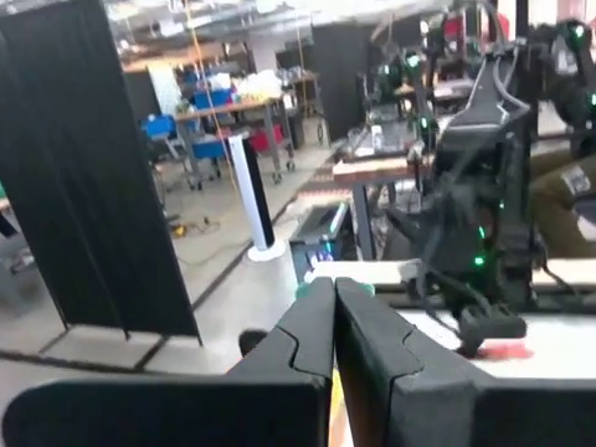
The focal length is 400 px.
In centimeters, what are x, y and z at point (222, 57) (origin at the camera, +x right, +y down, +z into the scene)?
(-101.7, -224.4, 544.6)

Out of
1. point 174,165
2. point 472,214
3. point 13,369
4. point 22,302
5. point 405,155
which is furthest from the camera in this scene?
point 174,165

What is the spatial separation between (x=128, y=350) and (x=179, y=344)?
30.2cm

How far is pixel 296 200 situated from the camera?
423.6cm

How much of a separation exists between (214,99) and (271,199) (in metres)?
1.764

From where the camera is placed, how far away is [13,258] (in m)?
3.113

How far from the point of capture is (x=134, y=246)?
2.082 metres

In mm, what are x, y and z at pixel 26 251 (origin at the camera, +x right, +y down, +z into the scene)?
(-2153, 222, 3168)

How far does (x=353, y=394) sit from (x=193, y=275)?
10.458 feet

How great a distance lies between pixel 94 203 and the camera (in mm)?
2033

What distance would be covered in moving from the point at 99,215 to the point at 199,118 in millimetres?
3692

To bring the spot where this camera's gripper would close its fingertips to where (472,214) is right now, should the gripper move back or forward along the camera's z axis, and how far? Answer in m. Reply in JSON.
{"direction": "forward", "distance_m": 0.289}

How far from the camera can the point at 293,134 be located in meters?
5.682

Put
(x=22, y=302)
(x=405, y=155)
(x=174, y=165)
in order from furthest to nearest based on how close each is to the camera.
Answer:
(x=174, y=165), (x=22, y=302), (x=405, y=155)

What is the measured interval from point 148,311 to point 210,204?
2649 mm

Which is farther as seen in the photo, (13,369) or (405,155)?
(13,369)

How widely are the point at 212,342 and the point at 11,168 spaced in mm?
1428

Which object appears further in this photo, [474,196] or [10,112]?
[10,112]

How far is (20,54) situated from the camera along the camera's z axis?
1.776m

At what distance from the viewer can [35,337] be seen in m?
2.652

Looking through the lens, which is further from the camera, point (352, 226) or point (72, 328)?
point (72, 328)

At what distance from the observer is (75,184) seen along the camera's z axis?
2020mm

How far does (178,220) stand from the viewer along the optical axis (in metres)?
4.474

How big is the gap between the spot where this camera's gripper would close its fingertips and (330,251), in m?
1.856

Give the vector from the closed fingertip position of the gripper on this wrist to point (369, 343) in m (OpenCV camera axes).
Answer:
(0.002, 0.001, -0.039)

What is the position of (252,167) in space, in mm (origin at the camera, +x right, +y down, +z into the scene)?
(-344, -428, 3060)

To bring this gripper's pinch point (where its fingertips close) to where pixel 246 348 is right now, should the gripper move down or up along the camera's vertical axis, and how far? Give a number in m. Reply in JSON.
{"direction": "down", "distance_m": 0.201}
